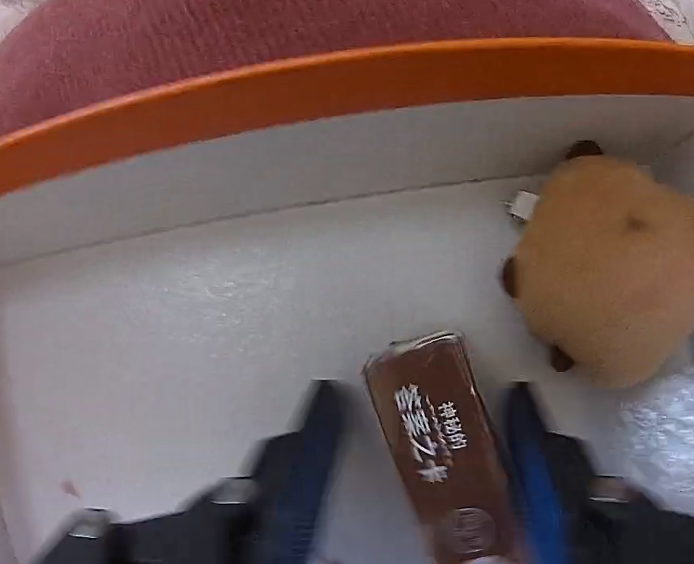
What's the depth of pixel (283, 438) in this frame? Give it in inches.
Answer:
Around 3.8 in
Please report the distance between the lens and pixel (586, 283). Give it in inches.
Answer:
Around 3.9 in
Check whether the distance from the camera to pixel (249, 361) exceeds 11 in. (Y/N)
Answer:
N
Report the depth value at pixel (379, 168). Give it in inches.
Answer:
Around 4.7 in
